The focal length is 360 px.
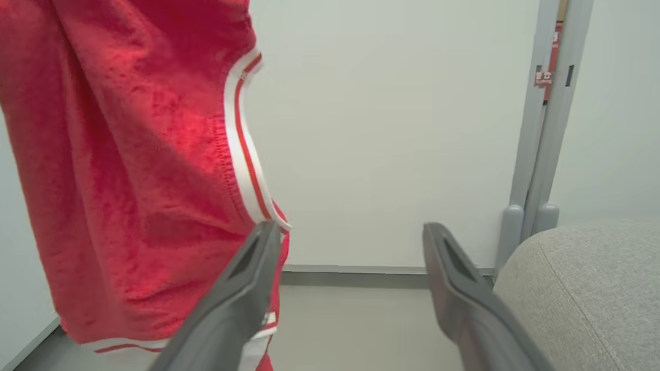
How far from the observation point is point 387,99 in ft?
2.210

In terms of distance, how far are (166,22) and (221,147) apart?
0.073 metres

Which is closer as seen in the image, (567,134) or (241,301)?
(241,301)

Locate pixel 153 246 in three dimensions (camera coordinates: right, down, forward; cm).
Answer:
(-11.4, 4.0, 23.3)

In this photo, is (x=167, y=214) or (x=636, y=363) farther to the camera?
(x=636, y=363)

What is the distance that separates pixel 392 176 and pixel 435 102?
0.540 feet

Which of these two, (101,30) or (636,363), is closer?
(101,30)

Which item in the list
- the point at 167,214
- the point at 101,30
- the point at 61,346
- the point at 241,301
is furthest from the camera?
the point at 61,346

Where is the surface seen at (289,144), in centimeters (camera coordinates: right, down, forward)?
(-8.2, -8.2, 73.7)

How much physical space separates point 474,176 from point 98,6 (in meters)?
0.665

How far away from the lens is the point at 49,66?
0.189 meters

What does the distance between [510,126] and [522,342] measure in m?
0.678

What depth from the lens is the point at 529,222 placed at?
0.725m

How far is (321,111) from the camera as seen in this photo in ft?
2.297

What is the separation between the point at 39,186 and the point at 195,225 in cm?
9.0

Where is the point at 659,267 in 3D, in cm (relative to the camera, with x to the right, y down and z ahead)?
(32.5, 8.1, 33.4)

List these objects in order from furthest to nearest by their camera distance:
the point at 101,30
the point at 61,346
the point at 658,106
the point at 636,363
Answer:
the point at 61,346 → the point at 658,106 → the point at 636,363 → the point at 101,30

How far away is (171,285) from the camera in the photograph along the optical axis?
23.4cm

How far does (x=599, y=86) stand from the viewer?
0.613 metres

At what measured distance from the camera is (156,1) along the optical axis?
0.629 feet

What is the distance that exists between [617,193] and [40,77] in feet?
2.853

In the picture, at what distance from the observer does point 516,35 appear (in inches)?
23.75

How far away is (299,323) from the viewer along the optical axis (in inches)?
30.80
